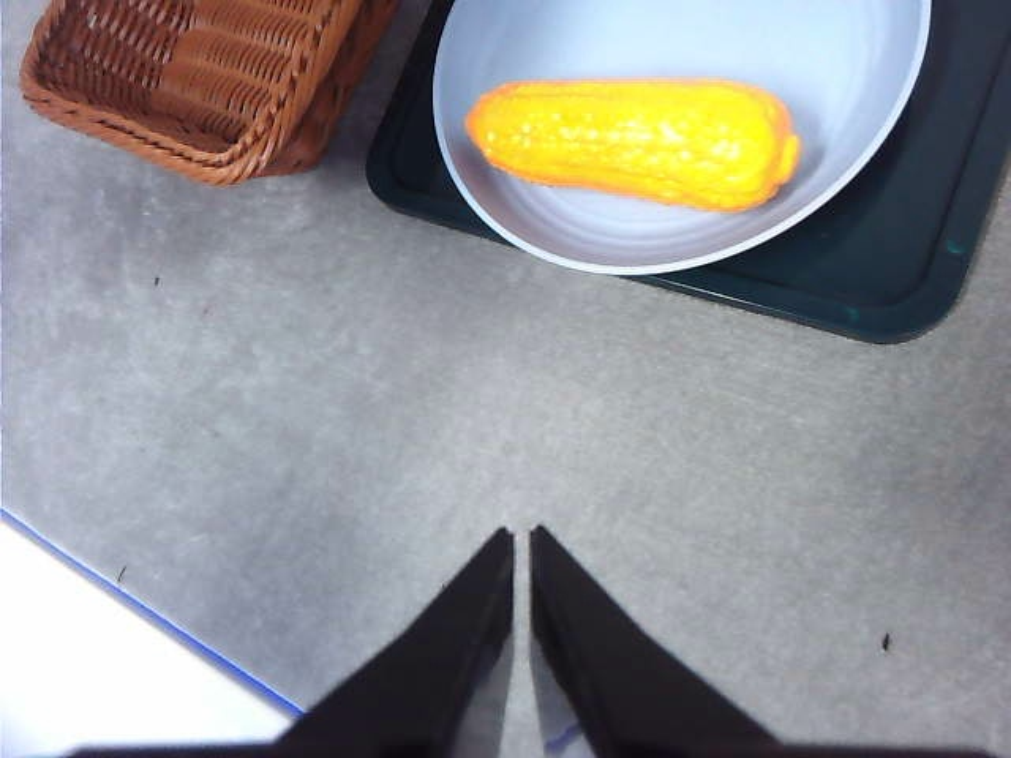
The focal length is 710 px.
(1) Taking the camera as the origin, where is the corn? Express it as x, y, z in cm along x right, y down, z forward.
Solution: (6.6, -8.5, 25.8)
